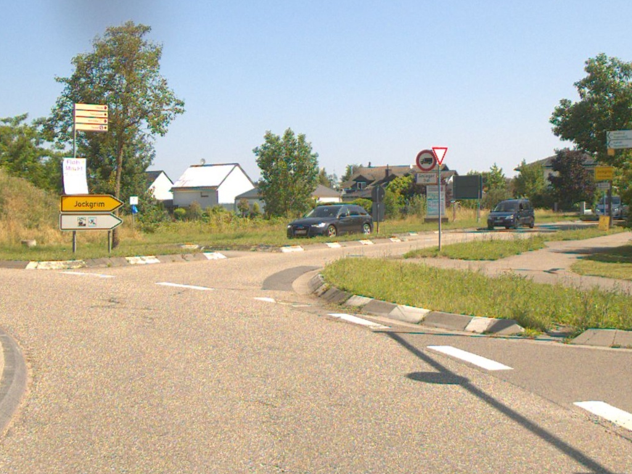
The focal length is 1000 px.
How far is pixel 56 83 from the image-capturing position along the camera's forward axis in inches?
1002

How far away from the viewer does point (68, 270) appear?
20529 millimetres

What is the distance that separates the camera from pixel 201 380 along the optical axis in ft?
27.6

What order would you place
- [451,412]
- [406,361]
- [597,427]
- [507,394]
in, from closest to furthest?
1. [597,427]
2. [451,412]
3. [507,394]
4. [406,361]

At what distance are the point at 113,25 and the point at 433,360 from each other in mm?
17133

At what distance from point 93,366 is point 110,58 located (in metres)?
17.3

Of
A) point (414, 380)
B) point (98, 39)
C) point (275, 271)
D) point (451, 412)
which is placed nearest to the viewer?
point (451, 412)

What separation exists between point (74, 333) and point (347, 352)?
3296 mm

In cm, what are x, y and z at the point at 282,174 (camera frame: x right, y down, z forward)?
(-213, -369, 6149)

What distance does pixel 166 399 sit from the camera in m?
7.64

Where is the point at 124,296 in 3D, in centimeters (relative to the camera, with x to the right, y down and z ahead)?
(-296, 88, 1536)

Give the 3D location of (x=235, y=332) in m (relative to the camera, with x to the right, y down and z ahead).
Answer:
(-0.92, 1.04, 11.40)

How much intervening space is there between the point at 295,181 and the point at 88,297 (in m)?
46.6

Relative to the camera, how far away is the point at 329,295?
16075 millimetres

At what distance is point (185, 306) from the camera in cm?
1414

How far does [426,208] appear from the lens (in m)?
65.7

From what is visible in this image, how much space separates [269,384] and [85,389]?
4.90ft

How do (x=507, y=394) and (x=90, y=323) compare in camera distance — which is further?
(x=90, y=323)

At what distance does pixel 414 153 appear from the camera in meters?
28.0

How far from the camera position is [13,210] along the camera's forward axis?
3936 cm

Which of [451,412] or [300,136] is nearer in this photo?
[451,412]

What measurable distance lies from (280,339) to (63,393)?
3.42 m

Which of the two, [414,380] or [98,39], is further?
[98,39]
